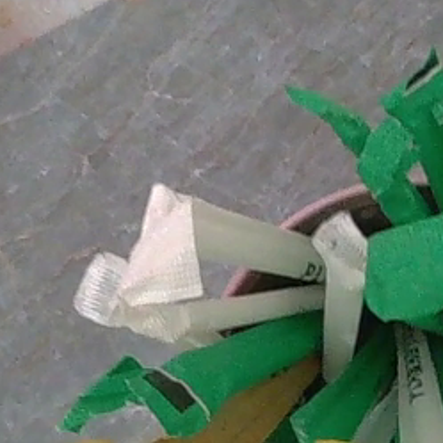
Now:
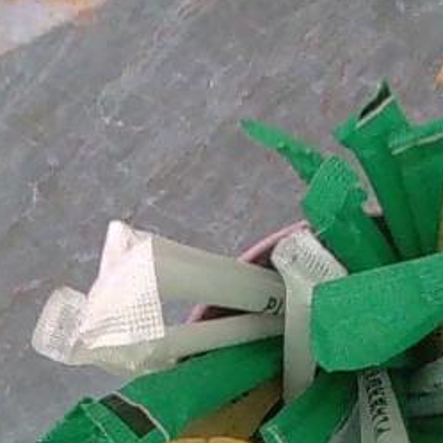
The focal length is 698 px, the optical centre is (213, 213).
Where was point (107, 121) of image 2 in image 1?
[156, 94]
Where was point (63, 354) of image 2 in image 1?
[104, 316]
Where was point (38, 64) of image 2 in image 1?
[89, 38]
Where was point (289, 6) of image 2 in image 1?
out of view
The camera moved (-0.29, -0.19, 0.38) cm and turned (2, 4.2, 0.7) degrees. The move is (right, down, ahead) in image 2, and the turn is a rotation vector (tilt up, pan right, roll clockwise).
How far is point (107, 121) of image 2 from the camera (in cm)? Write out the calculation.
Same point in image 1: (156, 94)
Lens distortion: small
With the camera's turn undone = (156, 94) rotated by (-2, -4.2, -0.7) degrees = (103, 119)
Disparity in x = 103 - 107 = -4 px, too small to triangulate
Depth by eye ~ 37.2 cm
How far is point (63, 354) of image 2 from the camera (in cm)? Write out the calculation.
Same point in image 1: (104, 316)
Lens distortion: small
With the camera's turn undone = (104, 316) rotated by (-2, -4.2, -0.7) degrees = (52, 344)
Disparity in x = 52 - 63 = -11 px
Pixels from centre = 52 - 213 = -161 px
Depth = (focal length * move right - pixels from centre * move ahead) / disparity = (698 * (-0.29) - (-161) * 0.38) / (-11) = (-202.42 - (-61.18)) / (-11) = -141.24 / (-11) = 12.8 cm
